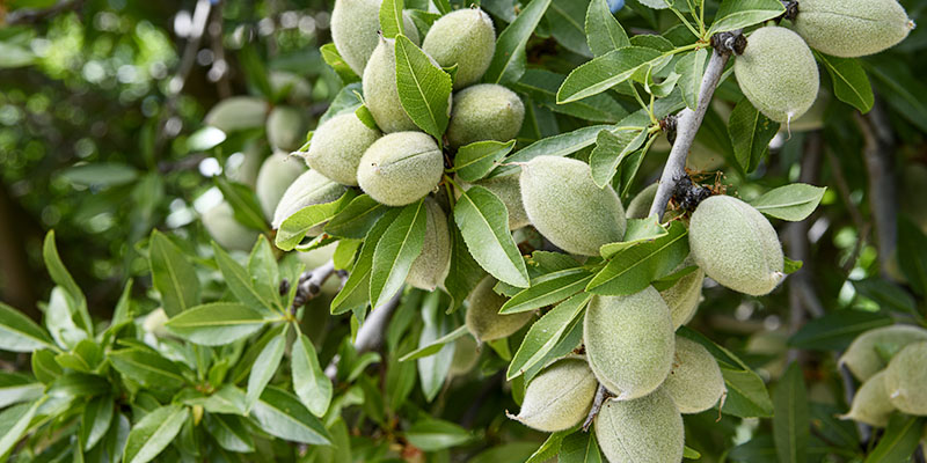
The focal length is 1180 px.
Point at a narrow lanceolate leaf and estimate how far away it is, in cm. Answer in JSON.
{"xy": [396, 252], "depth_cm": 40.1}
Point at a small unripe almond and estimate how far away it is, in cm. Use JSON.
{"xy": [629, 342], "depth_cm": 36.1}
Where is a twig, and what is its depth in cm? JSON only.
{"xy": [694, 118], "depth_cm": 38.7}
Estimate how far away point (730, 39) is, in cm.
39.6
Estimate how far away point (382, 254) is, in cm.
40.1
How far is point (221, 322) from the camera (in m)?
0.517
